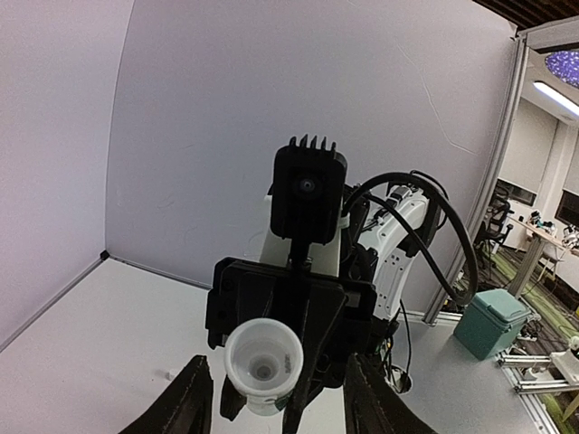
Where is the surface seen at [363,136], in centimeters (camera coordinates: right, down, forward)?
(20.0, -18.1, 71.7)

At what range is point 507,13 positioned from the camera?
1.829 feet

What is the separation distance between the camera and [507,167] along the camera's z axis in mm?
3430

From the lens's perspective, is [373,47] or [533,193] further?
[533,193]

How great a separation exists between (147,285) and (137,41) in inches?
26.05

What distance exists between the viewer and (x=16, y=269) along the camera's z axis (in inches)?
18.89

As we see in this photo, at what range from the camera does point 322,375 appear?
16.8 cm

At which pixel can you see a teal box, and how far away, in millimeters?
[492,320], 693 millimeters

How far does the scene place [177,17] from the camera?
64.4 cm

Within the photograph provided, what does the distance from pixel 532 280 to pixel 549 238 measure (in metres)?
1.045

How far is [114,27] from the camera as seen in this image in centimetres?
60.3

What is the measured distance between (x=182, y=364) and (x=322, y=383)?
50.3cm

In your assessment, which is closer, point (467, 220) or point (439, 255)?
point (467, 220)

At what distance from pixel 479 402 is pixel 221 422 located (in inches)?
24.21

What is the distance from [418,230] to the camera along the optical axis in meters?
0.466

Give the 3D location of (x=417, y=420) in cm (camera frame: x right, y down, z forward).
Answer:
(3.2, 4.9, 5.5)

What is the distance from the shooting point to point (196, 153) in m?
0.757

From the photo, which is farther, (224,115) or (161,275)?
(161,275)
